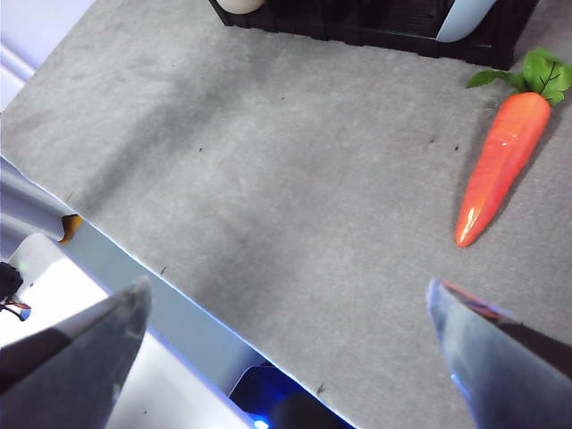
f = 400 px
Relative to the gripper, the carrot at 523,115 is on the right.
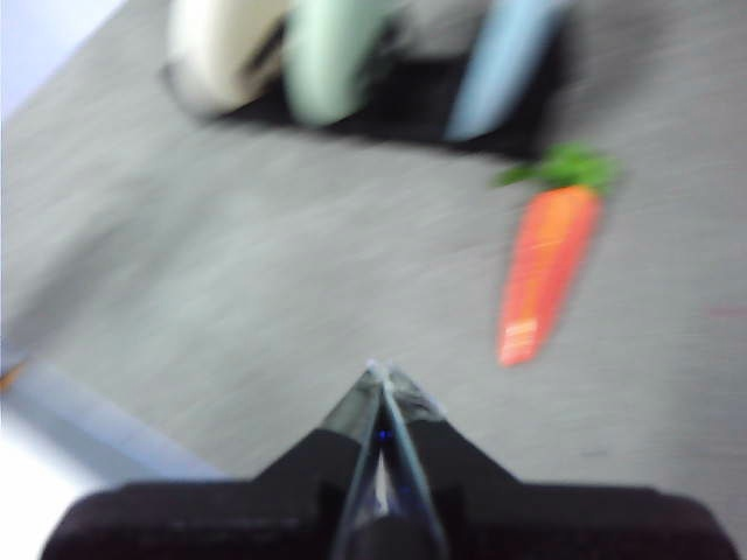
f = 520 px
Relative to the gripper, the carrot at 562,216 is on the right.
